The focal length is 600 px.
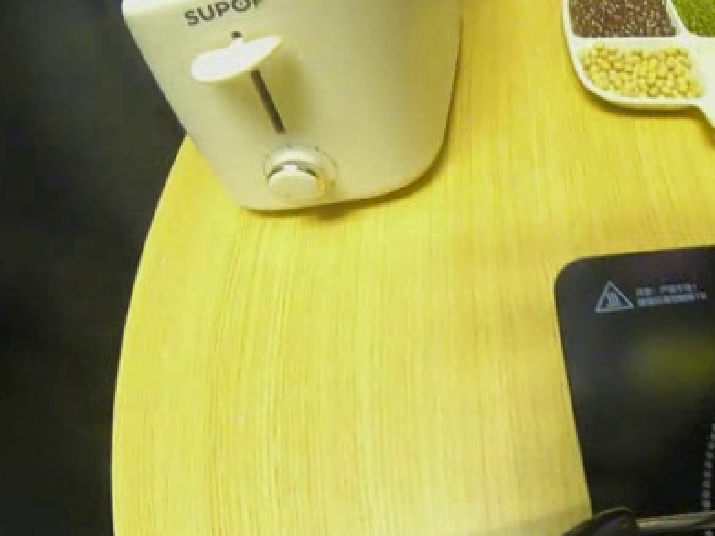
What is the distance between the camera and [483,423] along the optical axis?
227mm

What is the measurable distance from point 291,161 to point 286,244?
0.176ft

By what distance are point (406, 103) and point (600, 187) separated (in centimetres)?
11.0

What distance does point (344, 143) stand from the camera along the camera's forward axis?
272 mm

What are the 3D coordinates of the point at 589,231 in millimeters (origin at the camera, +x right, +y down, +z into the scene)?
(109, -21, 262)

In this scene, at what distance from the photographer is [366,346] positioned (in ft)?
0.863

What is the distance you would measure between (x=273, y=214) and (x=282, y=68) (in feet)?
0.361

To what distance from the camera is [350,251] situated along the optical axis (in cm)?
29.5

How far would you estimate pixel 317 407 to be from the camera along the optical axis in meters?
0.255

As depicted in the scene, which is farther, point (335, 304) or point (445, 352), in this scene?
point (335, 304)

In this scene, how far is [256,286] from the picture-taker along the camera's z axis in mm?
301

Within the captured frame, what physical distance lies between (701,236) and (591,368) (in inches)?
4.73

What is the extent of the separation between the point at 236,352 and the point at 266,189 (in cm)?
9.1

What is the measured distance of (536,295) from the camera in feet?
0.822

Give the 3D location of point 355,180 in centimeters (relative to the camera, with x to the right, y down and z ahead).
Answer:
(-0.3, -4.8, 29.2)

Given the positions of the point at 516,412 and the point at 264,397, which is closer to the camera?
the point at 516,412

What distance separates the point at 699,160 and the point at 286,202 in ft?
0.717

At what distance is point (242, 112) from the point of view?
0.253 m

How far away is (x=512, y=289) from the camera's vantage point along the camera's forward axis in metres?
0.256

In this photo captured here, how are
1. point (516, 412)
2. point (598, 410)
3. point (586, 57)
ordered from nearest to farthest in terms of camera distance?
point (598, 410) → point (516, 412) → point (586, 57)

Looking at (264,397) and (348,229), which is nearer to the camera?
(264,397)

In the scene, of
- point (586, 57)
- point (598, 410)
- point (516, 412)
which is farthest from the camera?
point (586, 57)

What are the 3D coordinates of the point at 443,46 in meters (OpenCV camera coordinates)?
(0.035, -0.134, 0.297)
